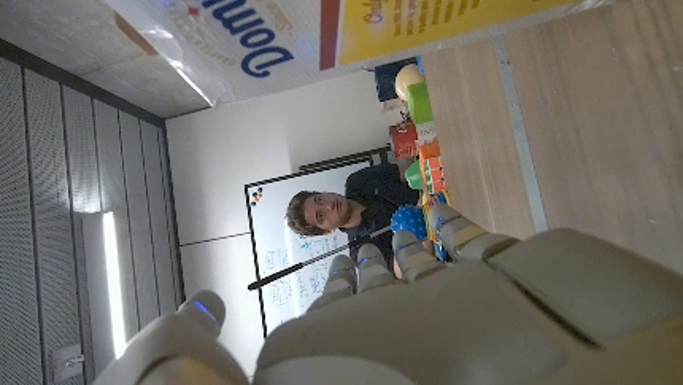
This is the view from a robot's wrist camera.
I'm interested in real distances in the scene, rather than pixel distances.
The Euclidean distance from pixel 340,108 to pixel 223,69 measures 2.1 metres.
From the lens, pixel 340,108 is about 2.2 metres away.
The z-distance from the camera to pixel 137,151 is 2.1 metres.
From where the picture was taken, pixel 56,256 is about 1.4 metres away.
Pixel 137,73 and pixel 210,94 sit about 2.1 metres from each other.
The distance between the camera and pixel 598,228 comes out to 0.2 metres.
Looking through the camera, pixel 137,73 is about 1.8 metres away.
